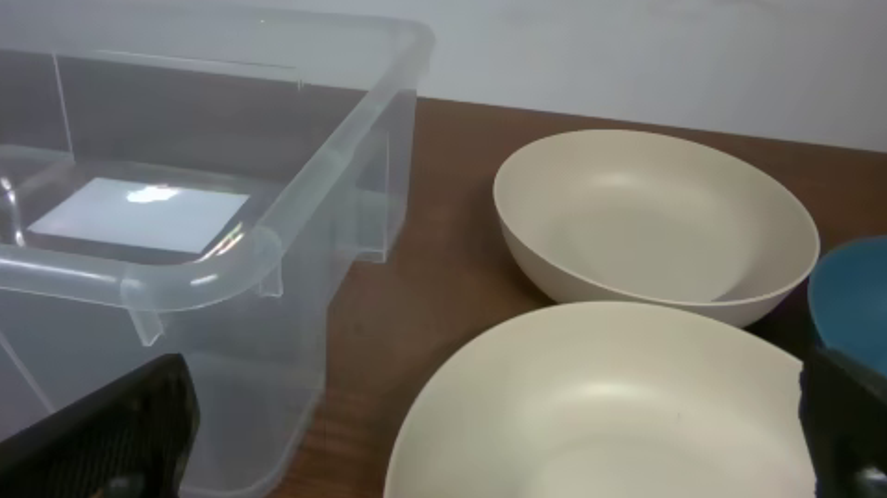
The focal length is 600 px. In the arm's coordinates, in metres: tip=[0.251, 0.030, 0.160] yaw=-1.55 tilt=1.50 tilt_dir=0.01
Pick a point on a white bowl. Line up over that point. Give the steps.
White bowl: pixel (647, 221)
Spot straight below the gripper: below the picture
Offset right in the picture ≈ 0.130 m
Offset up in the picture ≈ 0.308 m
Picture right, in the arm's axes = (cos(yaw), sin(yaw)) = (cos(-1.55), sin(-1.55)) = (0.021, -1.000)
Picture up, in the arm's axes = (-sin(yaw), cos(yaw)) = (1.000, 0.021)
Move = offset right × picture right + offset up × picture up = 0.130 × (0.021, -1.000) + 0.308 × (1.000, 0.021) = (0.311, -0.124) m
Target = tip + move = (0.251, 0.030) + (0.311, -0.124) = (0.562, -0.094) m
Length of the move = √(0.311² + (-0.124)²) = 0.335 m
Lined up before the move (within 0.02 m)? 0.335 ≥ 0.02, so no
